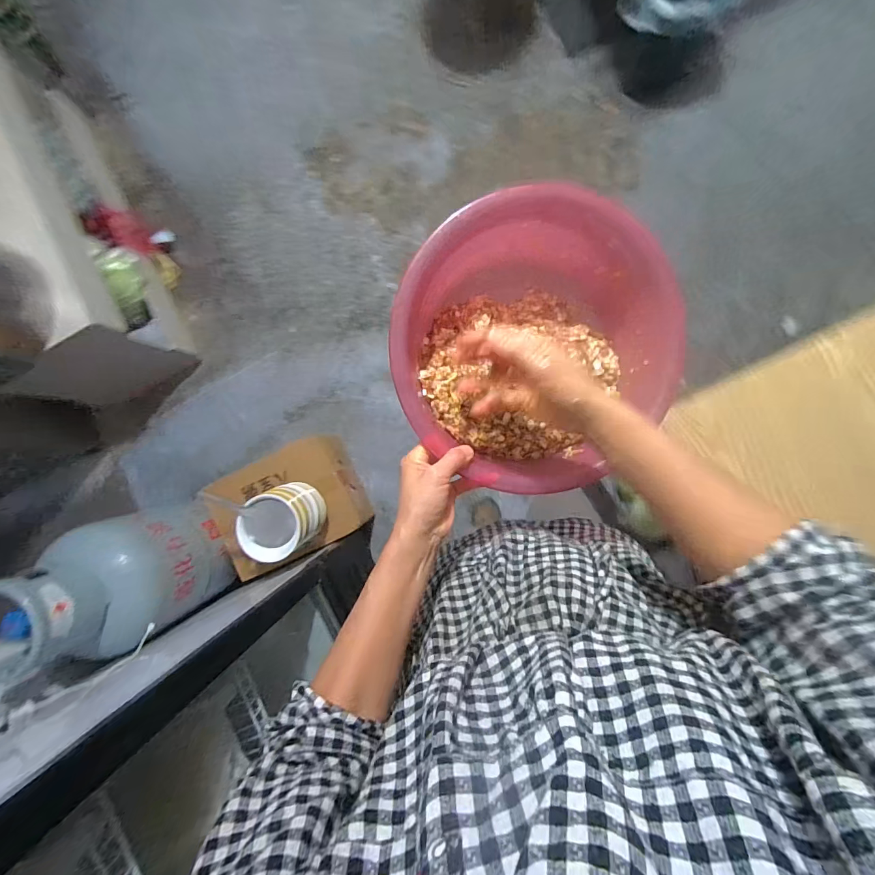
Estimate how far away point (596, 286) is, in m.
0.404
